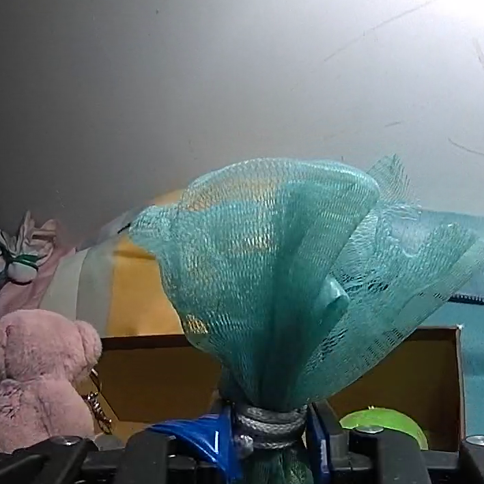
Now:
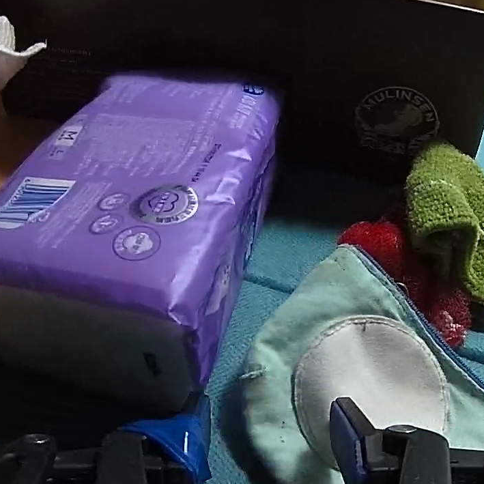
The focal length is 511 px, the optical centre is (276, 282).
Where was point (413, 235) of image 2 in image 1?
out of view
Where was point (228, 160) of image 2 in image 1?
out of view
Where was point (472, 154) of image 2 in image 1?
out of view
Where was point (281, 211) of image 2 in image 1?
out of view
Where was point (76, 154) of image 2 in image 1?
out of view
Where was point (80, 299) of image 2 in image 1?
out of view
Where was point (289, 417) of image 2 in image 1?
out of view
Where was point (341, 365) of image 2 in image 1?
out of view
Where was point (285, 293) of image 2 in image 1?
out of view
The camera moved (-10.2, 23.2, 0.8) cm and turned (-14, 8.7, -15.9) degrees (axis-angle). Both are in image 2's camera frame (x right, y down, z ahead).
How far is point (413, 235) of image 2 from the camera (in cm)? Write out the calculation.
Match in image 1: out of view, so can't triangulate
Depth by eye: about 19.9 cm
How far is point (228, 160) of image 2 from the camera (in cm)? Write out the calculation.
Match in image 1: out of view, so can't triangulate
Depth by eye: about 18.7 cm
